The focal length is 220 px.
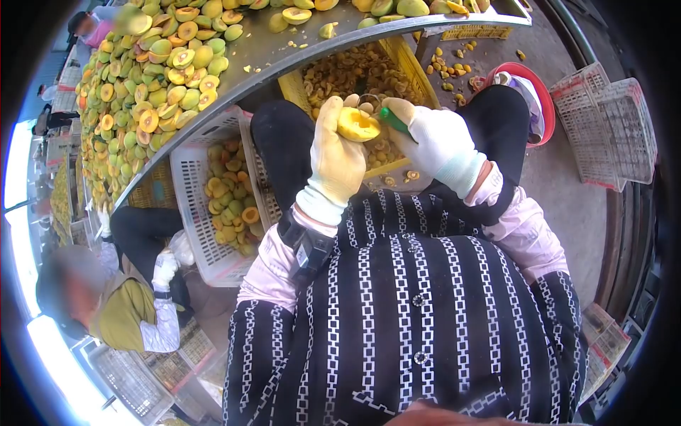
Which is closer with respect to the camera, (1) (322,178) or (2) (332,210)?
(1) (322,178)

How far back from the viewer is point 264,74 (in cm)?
32.8

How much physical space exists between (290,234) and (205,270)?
61.5 cm

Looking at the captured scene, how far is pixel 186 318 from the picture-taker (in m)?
0.650

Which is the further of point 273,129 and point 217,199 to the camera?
point 217,199

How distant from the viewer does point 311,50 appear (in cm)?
30.2

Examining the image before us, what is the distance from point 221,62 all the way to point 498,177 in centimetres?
59.0

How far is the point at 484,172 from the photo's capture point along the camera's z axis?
0.201 metres

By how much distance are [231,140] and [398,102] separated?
2.252 ft

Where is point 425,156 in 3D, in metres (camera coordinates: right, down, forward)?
(0.097, -0.064, 0.222)

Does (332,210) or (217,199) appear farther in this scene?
(217,199)

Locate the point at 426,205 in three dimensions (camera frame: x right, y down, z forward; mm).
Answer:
(146, -14, 337)

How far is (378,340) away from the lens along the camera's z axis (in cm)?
16.3

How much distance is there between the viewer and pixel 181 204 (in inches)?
24.49

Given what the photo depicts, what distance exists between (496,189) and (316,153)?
210mm

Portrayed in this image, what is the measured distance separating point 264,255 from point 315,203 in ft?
0.326

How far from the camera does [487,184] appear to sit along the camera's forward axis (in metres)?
0.198

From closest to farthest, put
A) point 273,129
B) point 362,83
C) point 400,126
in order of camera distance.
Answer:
point 400,126 < point 273,129 < point 362,83

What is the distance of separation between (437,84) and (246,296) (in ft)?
2.876

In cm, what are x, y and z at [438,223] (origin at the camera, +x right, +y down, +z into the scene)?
(15.2, 1.4, 30.4)

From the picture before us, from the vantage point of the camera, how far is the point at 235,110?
504 mm

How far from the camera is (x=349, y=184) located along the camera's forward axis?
0.257 metres

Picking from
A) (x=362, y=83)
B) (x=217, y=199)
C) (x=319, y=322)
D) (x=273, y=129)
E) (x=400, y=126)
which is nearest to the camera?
(x=319, y=322)
